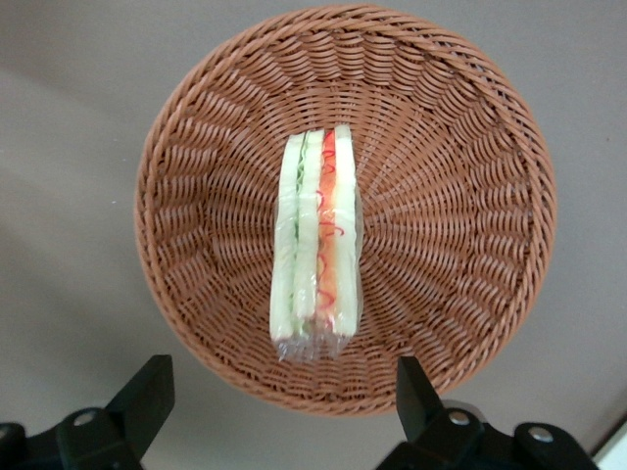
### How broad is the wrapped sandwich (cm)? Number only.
5.1

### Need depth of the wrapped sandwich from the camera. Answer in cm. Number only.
20.8

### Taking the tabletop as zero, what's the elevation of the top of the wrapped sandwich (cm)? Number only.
13.1

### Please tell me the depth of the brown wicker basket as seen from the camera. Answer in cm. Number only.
29.1

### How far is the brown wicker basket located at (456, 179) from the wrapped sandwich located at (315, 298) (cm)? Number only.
15.7

